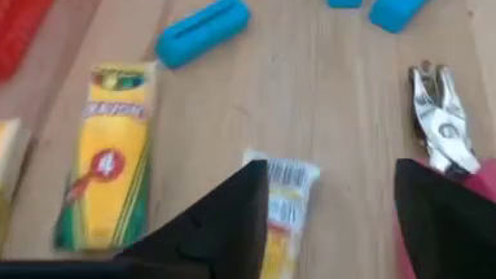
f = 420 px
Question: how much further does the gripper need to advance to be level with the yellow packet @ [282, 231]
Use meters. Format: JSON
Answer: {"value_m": 0.046}

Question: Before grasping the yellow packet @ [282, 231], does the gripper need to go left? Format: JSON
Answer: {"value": true}

